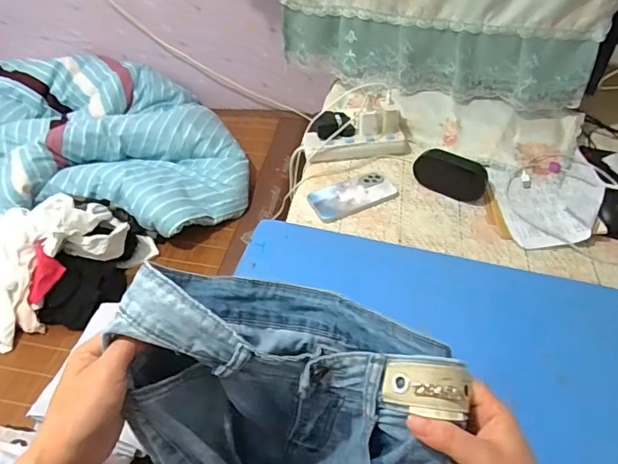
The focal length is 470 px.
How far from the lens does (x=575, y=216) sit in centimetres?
83.6

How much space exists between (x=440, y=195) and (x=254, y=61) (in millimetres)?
939

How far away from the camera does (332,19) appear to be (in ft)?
3.431

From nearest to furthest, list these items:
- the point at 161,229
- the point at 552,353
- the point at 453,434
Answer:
the point at 453,434
the point at 552,353
the point at 161,229

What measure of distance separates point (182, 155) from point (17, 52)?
2.971ft

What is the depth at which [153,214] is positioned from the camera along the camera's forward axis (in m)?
1.200

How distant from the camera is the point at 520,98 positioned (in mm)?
967

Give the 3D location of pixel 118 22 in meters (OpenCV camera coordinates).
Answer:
(-0.624, -0.686, 1.543)

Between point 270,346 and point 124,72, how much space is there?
1372 millimetres

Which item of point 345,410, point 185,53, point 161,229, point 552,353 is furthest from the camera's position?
point 185,53

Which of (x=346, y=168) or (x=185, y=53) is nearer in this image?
(x=346, y=168)

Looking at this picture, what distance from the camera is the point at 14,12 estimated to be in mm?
1620

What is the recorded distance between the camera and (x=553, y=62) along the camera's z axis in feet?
2.964

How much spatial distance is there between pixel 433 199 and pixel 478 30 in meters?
0.356

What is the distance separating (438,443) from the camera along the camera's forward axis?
321mm

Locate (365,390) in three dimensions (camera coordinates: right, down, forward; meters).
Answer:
(0.043, 0.122, 0.362)

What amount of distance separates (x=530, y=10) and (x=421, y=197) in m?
0.400

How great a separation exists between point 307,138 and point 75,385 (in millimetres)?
743

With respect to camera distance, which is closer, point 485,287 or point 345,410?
point 345,410

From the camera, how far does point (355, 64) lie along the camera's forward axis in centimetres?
105.6

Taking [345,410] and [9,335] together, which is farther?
[9,335]

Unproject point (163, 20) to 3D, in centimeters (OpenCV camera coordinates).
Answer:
(-47.0, -68.1, 152.3)

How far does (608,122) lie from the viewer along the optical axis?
1092 mm
